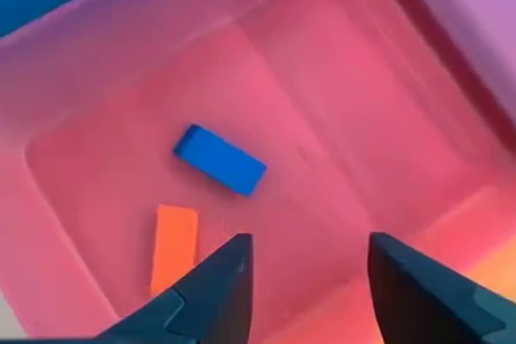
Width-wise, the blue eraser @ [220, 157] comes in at 0.022 meters.
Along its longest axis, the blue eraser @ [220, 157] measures 0.049 meters.
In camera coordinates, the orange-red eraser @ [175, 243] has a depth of 0.223 meters.
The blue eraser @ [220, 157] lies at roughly 0.230 meters from the camera.
